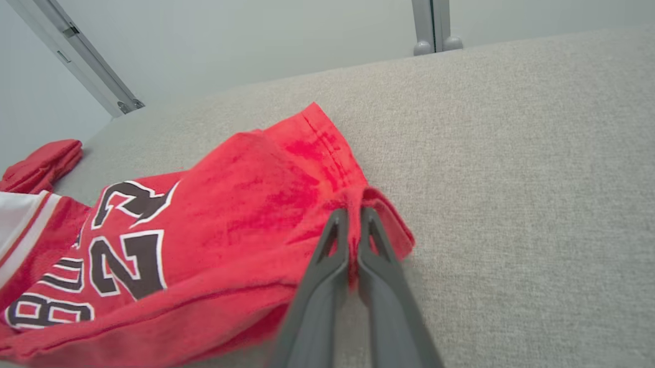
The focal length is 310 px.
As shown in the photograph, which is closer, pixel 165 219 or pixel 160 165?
pixel 165 219

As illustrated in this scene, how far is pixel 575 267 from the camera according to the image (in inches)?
6.11

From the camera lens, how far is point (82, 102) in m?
0.900

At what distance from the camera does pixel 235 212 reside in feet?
0.614

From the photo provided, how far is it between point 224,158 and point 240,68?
761mm

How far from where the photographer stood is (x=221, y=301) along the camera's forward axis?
0.140 m

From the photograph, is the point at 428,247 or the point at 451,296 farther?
the point at 428,247

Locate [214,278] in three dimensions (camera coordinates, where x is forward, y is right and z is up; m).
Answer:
(0.142, -0.051, -0.043)

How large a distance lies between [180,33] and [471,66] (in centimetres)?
81.5

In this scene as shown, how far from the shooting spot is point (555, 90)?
0.825 ft

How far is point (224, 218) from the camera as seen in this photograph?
18.3cm

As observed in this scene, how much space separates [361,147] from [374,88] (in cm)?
10.6

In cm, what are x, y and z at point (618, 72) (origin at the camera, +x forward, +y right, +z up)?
(24.5, 25.1, 9.7)

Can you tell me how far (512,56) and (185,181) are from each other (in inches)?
13.26

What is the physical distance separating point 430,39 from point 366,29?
0.149 meters

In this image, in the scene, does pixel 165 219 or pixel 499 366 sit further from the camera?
pixel 165 219

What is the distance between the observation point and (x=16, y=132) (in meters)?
0.757

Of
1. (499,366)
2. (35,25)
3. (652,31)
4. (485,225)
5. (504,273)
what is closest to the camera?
(499,366)

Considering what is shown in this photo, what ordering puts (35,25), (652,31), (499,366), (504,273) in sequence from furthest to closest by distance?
1. (35,25)
2. (652,31)
3. (504,273)
4. (499,366)

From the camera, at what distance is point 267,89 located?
1.462ft

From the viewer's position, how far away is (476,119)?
255 millimetres

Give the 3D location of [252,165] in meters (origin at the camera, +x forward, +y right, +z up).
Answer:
(0.209, -0.050, 0.013)

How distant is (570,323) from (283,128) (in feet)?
0.829
